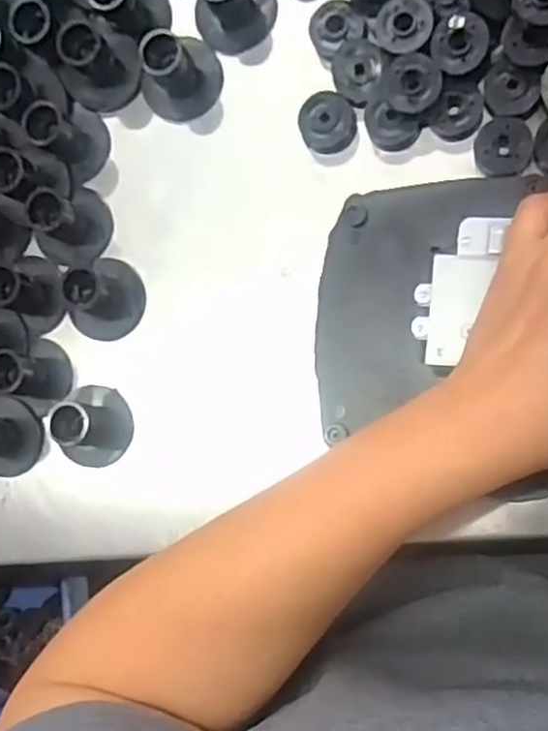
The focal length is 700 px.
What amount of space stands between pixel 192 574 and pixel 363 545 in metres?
0.08

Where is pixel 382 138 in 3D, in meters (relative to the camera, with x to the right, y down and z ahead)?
(0.055, -0.107, 0.355)

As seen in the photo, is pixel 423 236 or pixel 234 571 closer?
pixel 234 571

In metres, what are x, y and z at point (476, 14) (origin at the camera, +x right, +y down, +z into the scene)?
(0.095, -0.158, 0.338)

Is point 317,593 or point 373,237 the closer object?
point 317,593

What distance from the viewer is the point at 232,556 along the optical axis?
289 mm

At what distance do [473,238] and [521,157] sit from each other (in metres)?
0.06

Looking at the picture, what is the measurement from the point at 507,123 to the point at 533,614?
0.25 metres

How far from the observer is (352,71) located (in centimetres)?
35.8

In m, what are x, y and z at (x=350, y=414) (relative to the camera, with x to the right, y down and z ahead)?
(0.038, 0.025, 0.338)

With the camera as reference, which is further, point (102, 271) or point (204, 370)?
point (204, 370)

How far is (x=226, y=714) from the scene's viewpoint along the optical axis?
0.977 ft

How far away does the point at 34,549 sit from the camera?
42.5 centimetres

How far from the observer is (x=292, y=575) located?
0.905 ft

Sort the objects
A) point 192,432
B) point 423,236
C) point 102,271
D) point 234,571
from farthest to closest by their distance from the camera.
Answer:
point 192,432 > point 102,271 > point 423,236 > point 234,571

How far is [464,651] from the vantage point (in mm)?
339

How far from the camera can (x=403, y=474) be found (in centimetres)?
26.1

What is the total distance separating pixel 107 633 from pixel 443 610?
0.579 ft

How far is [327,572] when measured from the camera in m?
0.27

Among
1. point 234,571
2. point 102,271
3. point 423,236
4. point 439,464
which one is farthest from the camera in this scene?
point 102,271

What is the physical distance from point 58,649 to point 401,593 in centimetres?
17.6

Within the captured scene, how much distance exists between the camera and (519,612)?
0.36 m

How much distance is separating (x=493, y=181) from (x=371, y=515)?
0.18m
